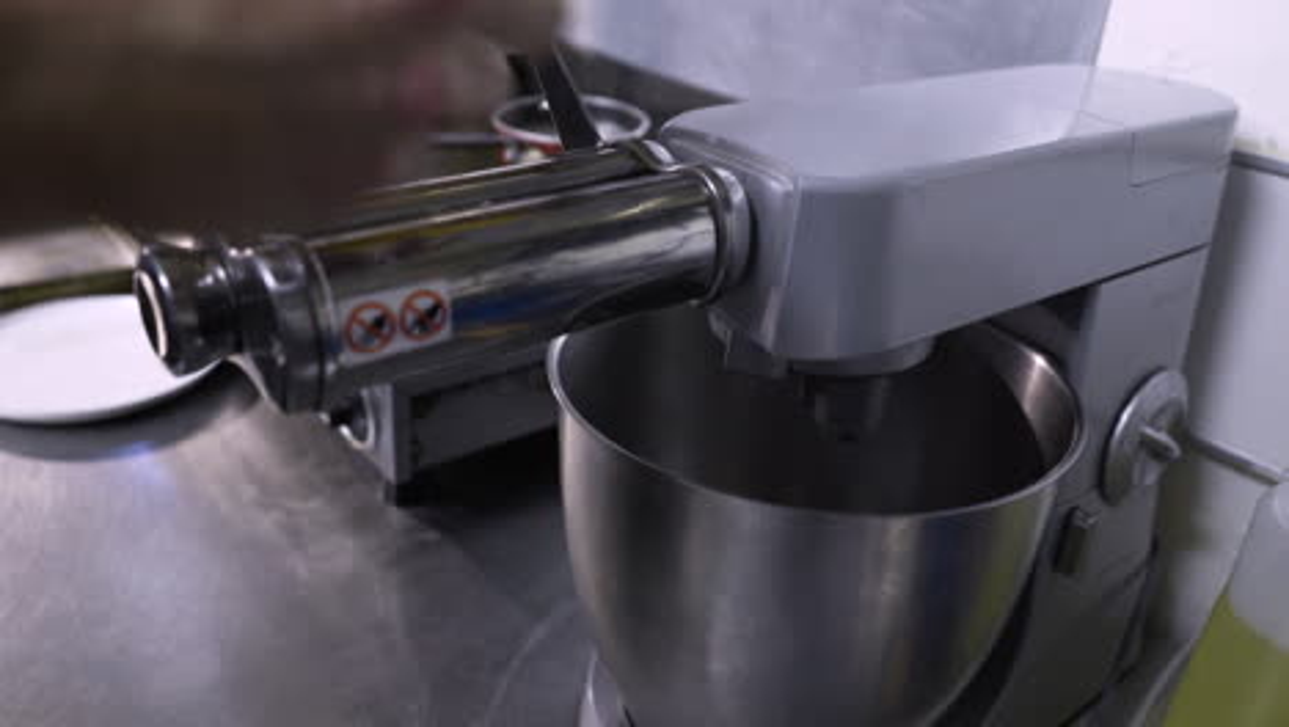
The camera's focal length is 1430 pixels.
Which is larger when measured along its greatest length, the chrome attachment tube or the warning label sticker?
The chrome attachment tube, in real size.
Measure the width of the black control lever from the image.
Looks like 15 mm.
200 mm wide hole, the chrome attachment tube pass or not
Yep.
